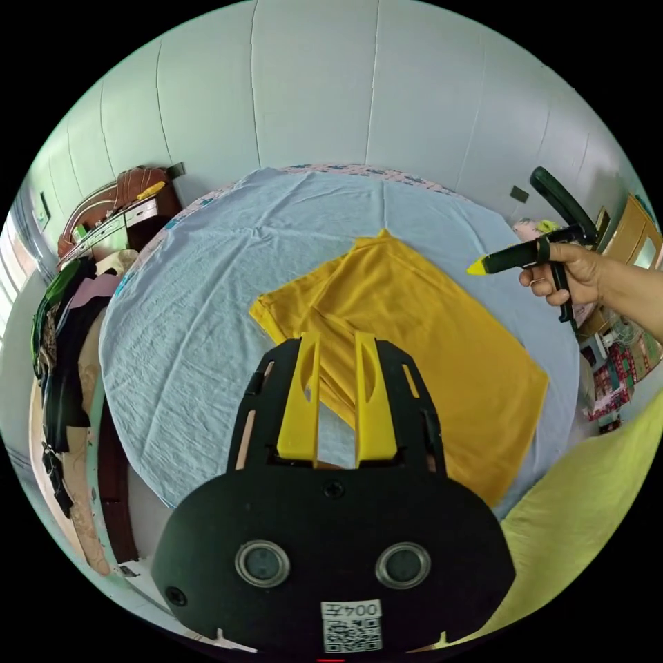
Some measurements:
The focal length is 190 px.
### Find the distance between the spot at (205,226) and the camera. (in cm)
40.9 centimeters

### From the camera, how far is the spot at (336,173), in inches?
26.2 inches

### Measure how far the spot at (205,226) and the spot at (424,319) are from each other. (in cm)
57.1 centimeters

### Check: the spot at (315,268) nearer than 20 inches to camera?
Yes

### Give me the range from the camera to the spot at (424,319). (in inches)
10.3 inches

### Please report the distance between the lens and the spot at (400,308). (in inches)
10.5 inches

